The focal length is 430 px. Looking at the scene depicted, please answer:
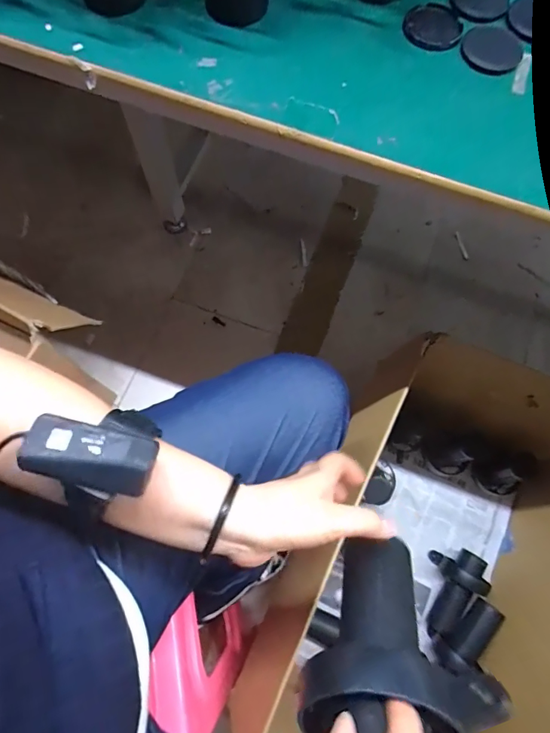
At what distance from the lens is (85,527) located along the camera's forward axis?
353 millimetres

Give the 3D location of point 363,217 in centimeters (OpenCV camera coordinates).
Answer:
(25.3, -42.6, 122.9)

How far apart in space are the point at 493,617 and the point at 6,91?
1670 millimetres

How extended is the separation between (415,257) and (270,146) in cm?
98.7

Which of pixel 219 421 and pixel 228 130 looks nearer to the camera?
pixel 228 130

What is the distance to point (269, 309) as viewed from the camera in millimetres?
1175

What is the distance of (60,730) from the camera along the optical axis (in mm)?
261

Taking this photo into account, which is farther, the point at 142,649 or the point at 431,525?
the point at 431,525

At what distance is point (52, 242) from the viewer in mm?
1129

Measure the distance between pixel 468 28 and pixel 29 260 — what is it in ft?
3.608

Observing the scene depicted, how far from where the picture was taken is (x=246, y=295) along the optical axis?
1.177 meters

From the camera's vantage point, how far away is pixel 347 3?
0.388m

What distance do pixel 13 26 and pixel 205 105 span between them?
0.182 m

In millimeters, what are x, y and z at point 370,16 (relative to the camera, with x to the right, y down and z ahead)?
(85, -312, 381)

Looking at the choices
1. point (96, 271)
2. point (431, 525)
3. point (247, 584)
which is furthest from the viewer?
point (96, 271)

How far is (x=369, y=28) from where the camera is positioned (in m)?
0.379

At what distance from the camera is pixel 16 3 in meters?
0.367

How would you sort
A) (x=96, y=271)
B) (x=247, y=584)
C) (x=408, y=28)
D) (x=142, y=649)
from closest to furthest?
(x=142, y=649)
(x=408, y=28)
(x=247, y=584)
(x=96, y=271)

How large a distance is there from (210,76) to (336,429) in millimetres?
348

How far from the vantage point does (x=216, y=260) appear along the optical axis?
3.802 feet

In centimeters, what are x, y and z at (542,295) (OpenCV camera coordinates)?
(72.5, -19.2, 116.1)

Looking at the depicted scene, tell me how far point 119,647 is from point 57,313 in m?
0.613

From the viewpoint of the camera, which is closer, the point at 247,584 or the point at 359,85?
the point at 359,85
